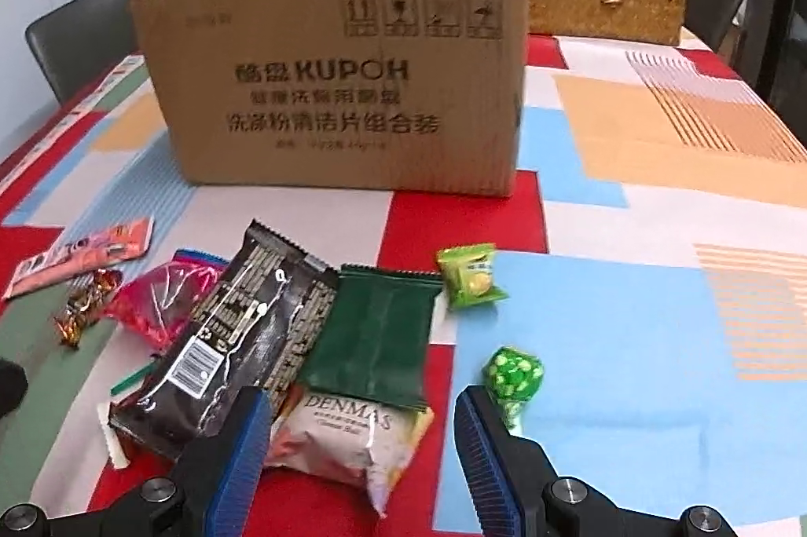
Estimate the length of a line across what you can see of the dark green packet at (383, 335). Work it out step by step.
Actual size ≈ 4.6 cm
Opposite edges: (324, 326), (427, 342)
Size in the image = sqrt((427 - 324)^2 + (342 - 326)^2) = 104 px
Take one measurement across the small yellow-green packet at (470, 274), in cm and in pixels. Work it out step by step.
Actual size ≈ 2.5 cm
Opposite edges: (445, 281), (493, 269)
Size in the image = sqrt((493 - 445)^2 + (281 - 269)^2) = 49 px
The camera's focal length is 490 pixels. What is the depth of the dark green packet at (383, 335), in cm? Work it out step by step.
Distance from the camera = focal length * actual size / size in the image = 490 * 4.6 / 104 = 21.7 cm
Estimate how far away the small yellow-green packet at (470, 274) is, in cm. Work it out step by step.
Distance from the camera = focal length * actual size / size in the image = 490 * 2.5 / 49 = 25.0 cm
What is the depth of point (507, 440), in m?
0.094
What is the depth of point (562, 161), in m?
0.322
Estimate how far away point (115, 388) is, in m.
0.220
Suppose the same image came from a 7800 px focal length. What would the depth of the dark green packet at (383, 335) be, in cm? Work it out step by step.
Distance from the camera = focal length * actual size / size in the image = 7800 * 4.6 / 104 = 345.0 cm
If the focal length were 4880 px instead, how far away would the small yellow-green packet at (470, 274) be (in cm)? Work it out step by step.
Distance from the camera = focal length * actual size / size in the image = 4880 * 2.5 / 49 = 249.0 cm
